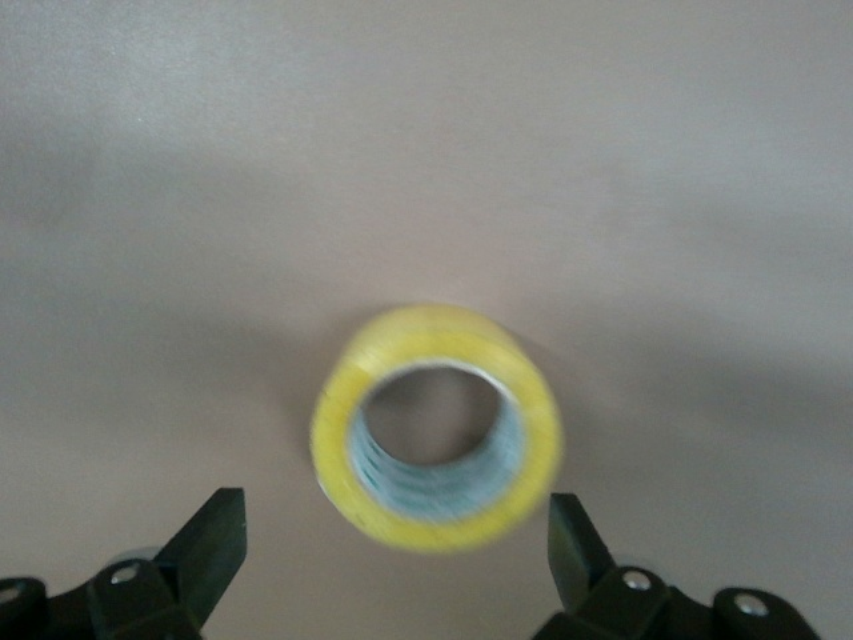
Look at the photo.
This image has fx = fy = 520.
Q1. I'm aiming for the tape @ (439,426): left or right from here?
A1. Easy: right.

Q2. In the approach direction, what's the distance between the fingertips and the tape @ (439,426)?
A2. Close to 113 mm.

